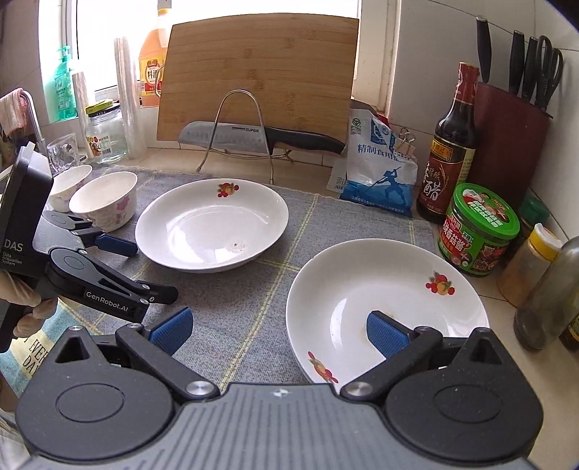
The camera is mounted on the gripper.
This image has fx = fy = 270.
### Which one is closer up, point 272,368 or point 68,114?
That would be point 272,368.

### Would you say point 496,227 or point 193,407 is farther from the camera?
Point 496,227 lies farther out.

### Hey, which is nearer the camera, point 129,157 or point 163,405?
Point 163,405 is the nearer one.

